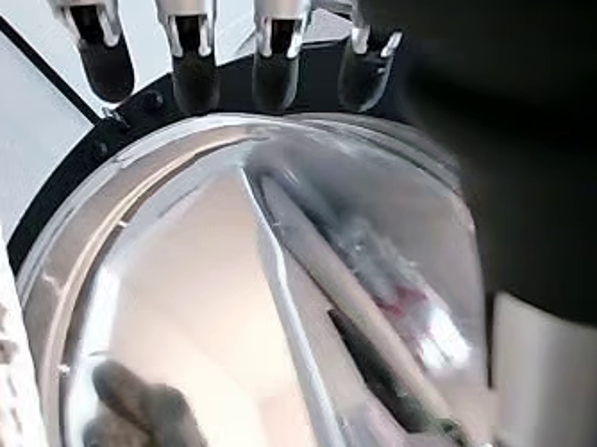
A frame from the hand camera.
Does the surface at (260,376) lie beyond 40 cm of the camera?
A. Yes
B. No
B
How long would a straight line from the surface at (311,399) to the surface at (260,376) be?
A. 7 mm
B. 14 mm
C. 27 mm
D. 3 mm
C
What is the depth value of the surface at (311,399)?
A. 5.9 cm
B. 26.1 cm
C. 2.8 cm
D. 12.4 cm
B
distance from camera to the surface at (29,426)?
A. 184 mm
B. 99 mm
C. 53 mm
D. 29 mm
A
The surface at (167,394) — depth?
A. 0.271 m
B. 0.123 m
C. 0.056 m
A
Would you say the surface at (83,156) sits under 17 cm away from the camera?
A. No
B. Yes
A
